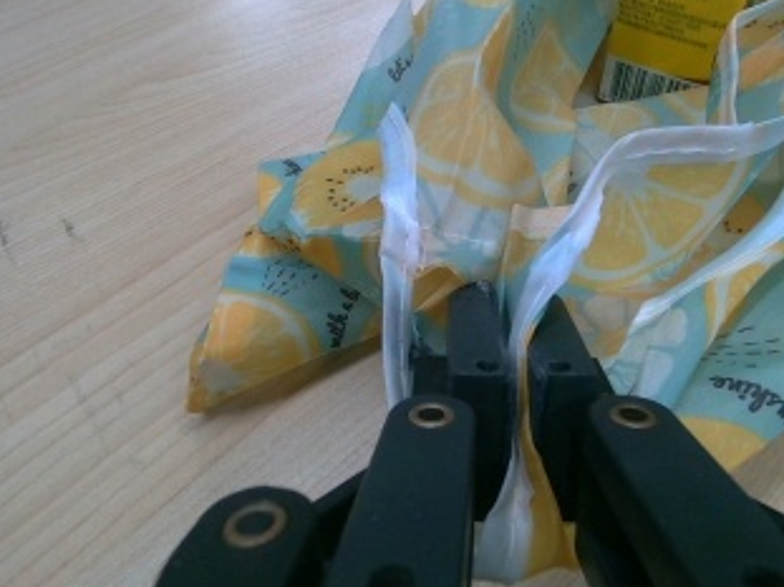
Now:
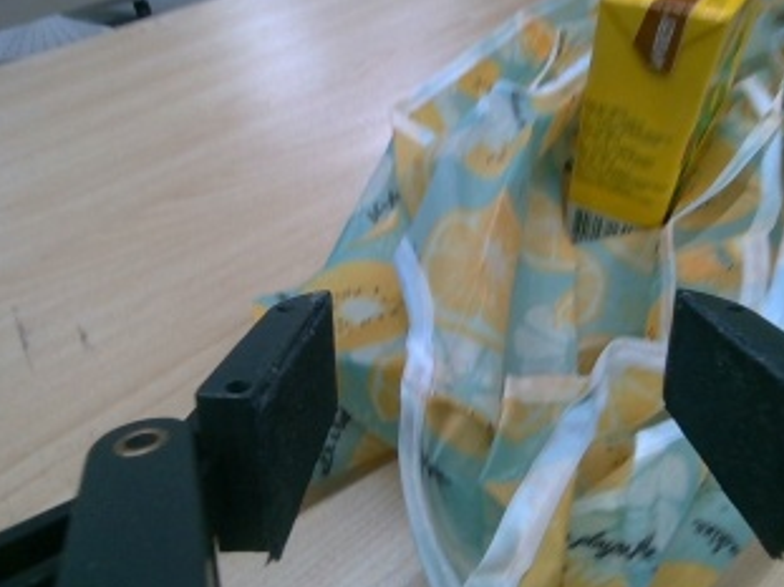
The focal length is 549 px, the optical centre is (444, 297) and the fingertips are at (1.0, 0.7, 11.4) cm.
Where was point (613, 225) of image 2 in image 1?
[658, 81]
